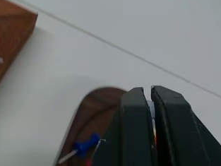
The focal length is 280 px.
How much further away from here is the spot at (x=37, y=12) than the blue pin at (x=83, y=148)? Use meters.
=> 0.045 meters.
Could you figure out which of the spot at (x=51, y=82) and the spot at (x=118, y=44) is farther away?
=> The spot at (x=118, y=44).
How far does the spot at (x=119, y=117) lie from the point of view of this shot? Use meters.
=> 0.075 meters.
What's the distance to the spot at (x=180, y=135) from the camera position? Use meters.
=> 0.067 meters.
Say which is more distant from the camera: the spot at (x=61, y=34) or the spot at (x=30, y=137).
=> The spot at (x=61, y=34).
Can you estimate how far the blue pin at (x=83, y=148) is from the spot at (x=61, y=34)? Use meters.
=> 0.092 meters.
